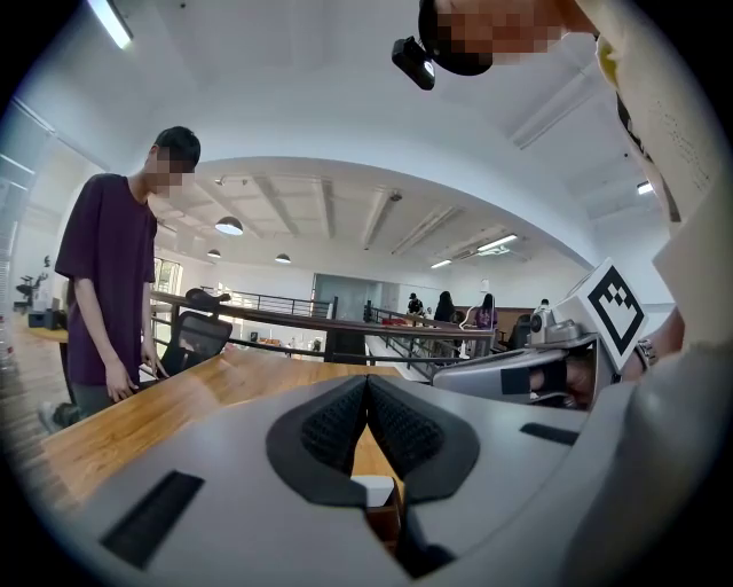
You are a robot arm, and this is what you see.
depth check: pixel column 228, row 364 vs pixel column 433, row 175, which is farther
Use a full sentence.
Given pixel column 228, row 364 and pixel column 433, row 175, the farther one from the lens is pixel column 433, row 175.
depth check: pixel column 269, row 373 vs pixel column 340, row 137, which is farther
Use a full sentence.
Given pixel column 269, row 373 and pixel column 340, row 137, the farther one from the lens is pixel column 340, row 137.
How far away does pixel column 417, row 173 sit from the point where this was shot in meters? Use a full sentence.
The distance from the camera to pixel column 417, row 173 is 1.36 m.
what is distance of pixel column 344, row 134 to the camera
(in meters) Use a full sentence.
The distance from the camera to pixel column 344, row 134 is 1.32 m.
What's the 3D distance pixel column 269, row 373 to pixel column 344, row 134 in meters? Use a full sentence.
The real-world distance between pixel column 269, row 373 and pixel column 344, row 134 is approximately 2.02 m.
Distance of pixel column 444, row 174 from camera < 2.9 m? Write 1 for yes and 0 for no.
1
